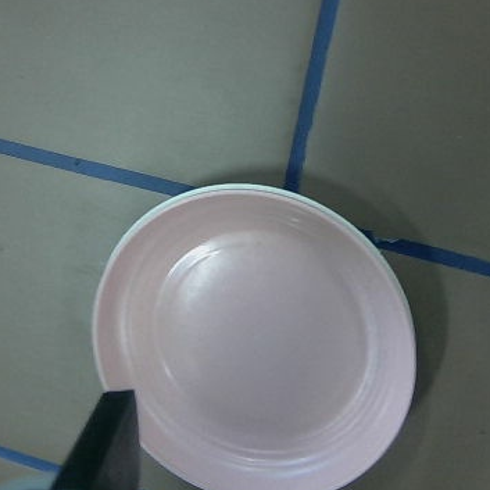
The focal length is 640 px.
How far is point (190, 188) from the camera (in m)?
0.41
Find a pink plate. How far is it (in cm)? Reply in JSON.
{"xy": [253, 318], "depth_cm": 41.8}
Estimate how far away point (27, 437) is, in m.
0.48
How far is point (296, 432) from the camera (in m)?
0.43
